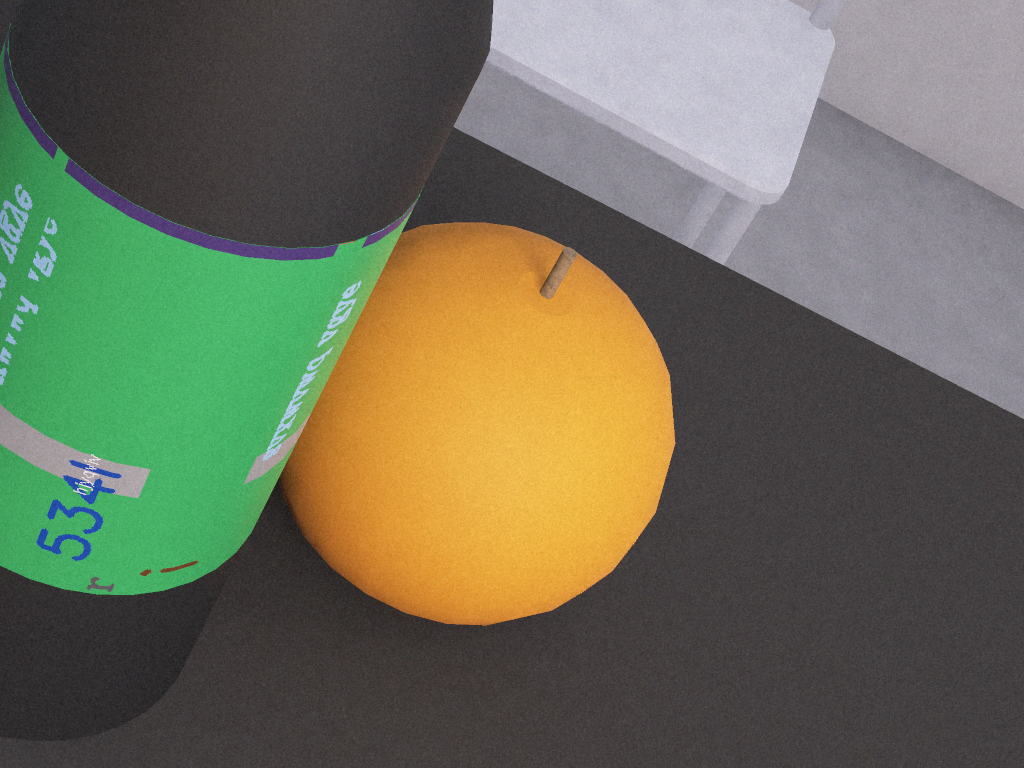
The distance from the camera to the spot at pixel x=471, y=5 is 10.6 inches.
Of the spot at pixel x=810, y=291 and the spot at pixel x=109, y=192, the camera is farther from the spot at pixel x=810, y=291.
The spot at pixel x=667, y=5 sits 101.0 inches from the camera.
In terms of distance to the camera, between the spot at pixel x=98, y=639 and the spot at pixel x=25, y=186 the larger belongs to the spot at pixel x=98, y=639.
